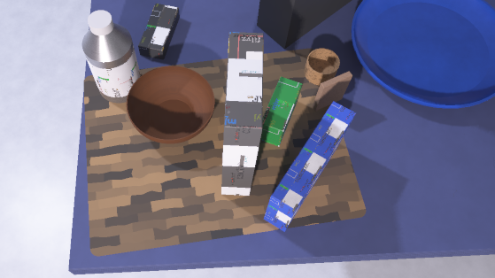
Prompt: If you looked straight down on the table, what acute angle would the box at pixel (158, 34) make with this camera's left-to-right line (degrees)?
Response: 78 deg

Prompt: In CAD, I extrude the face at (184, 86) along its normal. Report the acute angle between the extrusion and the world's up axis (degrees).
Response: 41 deg

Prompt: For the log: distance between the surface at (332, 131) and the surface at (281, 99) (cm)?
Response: 9.9 centimeters

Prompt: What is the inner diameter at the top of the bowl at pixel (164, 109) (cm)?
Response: 12.0 centimeters

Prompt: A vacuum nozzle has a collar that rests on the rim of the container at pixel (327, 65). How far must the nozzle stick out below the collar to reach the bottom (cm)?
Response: 2.3 centimeters

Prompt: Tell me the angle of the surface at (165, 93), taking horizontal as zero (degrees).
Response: 31 deg

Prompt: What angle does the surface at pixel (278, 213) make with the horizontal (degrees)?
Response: 90 deg

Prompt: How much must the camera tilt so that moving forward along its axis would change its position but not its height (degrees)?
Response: 61 deg

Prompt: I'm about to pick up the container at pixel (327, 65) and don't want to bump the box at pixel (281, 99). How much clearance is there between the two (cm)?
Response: 4.0 centimeters

